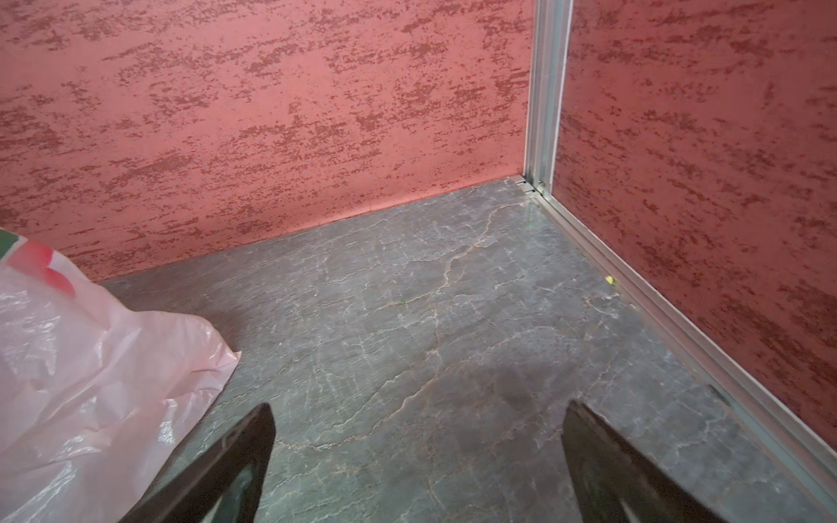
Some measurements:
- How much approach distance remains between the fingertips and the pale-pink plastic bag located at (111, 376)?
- ~8.4 cm.
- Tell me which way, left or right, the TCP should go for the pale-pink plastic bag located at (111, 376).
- Left.
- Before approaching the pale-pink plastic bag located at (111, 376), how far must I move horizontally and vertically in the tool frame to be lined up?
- 20.4 cm to the left / 7.3 cm down.
